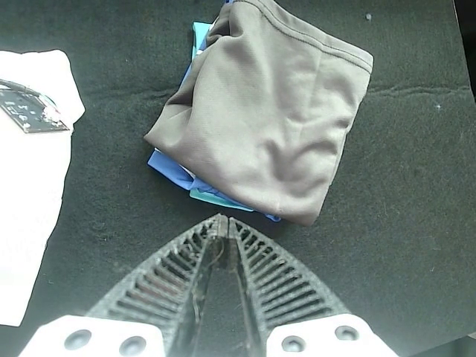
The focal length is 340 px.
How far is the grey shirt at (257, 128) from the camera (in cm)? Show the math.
Real span: about 17.1 cm
Endpoints: (222, 192), (314, 27)
Span in pixels = sqrt((314 - 222)^2 + (192 - 27)^2) = 189 px
Depth = focal length * real span / span in pixels = 340 * 17.1 / 189 = 30.8 cm
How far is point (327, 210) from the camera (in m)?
0.370
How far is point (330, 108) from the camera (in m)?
0.300
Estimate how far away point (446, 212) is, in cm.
41.9
